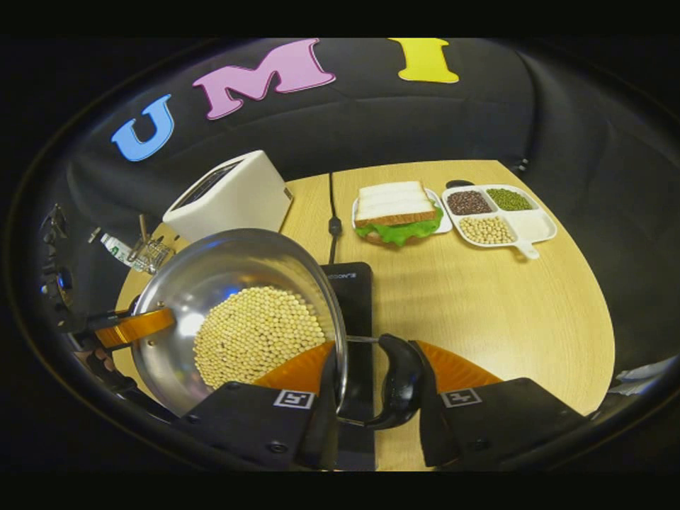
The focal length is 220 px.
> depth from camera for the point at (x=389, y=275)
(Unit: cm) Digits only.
23.7
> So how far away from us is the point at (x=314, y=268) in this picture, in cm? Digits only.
14.8
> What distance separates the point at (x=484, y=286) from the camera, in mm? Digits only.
190
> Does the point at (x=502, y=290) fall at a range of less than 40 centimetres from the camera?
Yes.
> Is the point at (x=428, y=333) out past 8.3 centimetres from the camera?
Yes.
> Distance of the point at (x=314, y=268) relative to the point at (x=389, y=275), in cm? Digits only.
11.7
